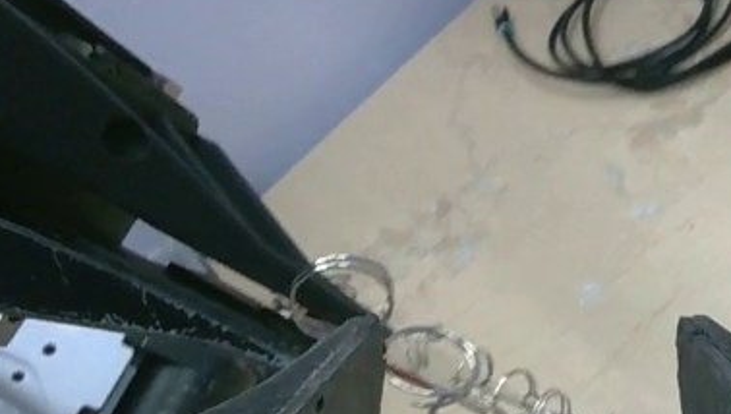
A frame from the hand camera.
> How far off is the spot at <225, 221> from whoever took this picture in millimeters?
Around 192 mm.
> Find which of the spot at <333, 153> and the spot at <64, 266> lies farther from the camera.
The spot at <333, 153> is the farther one.
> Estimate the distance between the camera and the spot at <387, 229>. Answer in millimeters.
It's about 675 mm away.
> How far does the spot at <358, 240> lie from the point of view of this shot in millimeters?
The depth is 686 mm.
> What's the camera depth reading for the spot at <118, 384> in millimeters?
Its depth is about 468 mm.
